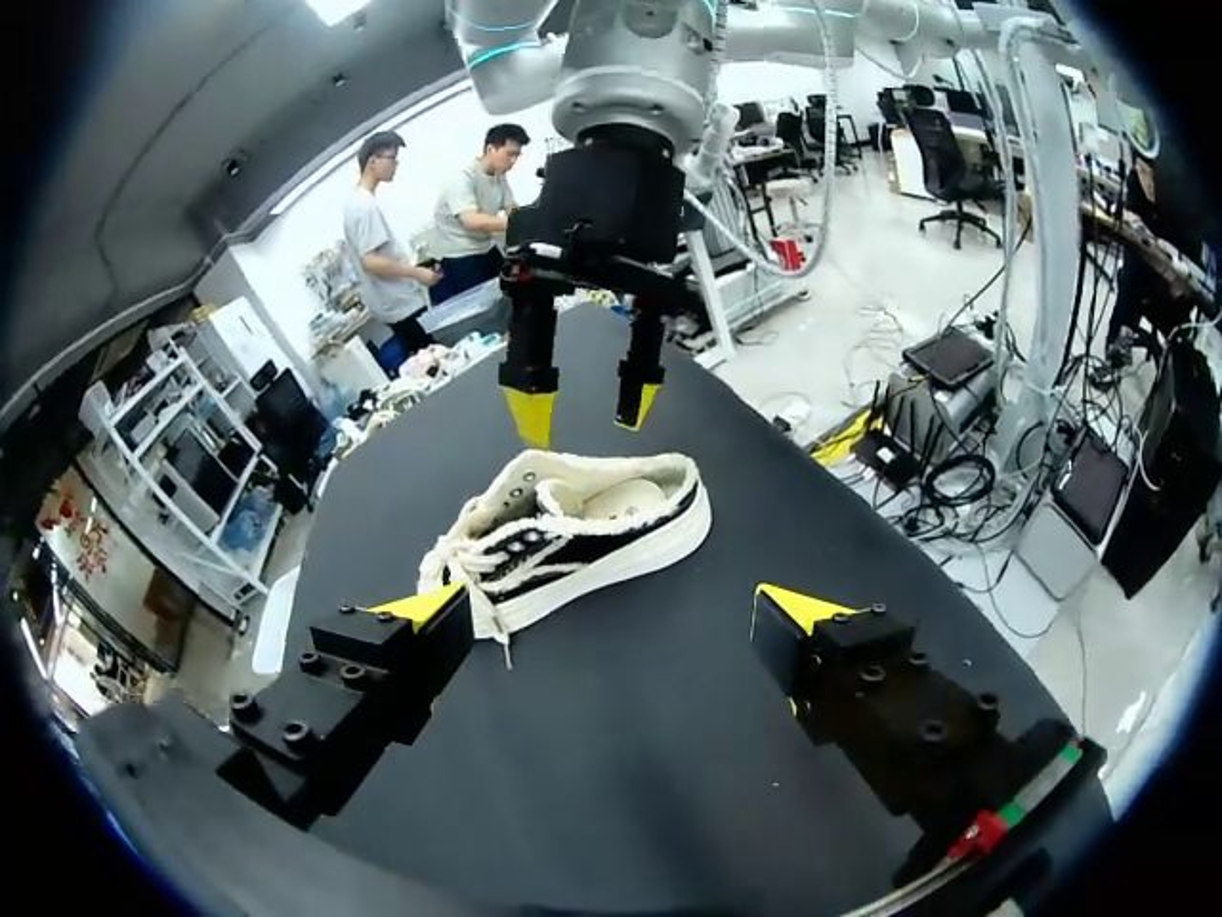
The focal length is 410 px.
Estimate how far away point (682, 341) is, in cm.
186.0
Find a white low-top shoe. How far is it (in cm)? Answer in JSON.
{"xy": [573, 535], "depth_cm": 25.0}
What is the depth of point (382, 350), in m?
3.71
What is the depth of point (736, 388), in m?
1.60
